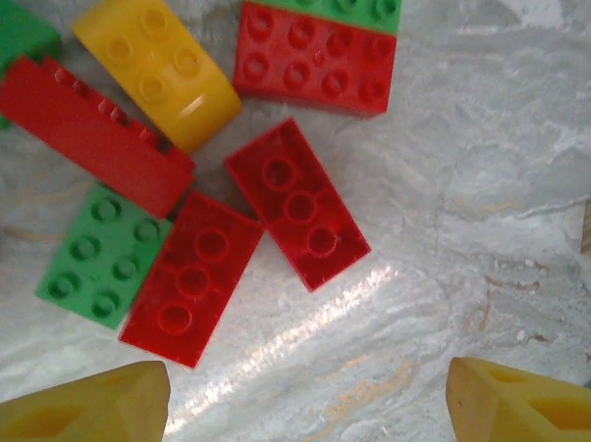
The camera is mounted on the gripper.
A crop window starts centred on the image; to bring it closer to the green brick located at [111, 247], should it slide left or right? Left
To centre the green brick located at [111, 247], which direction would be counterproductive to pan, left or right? Right
